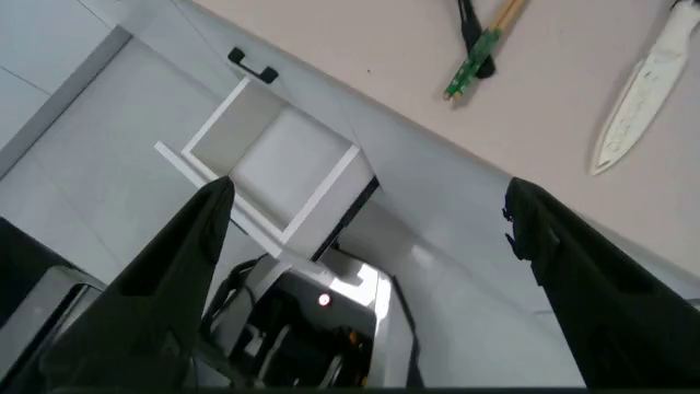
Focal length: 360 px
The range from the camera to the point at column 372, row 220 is 1092 millimetres.
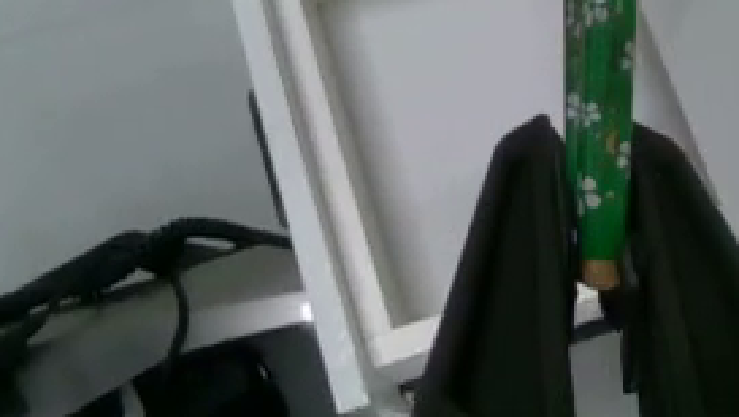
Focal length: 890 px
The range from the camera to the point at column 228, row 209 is 1093 millimetres.
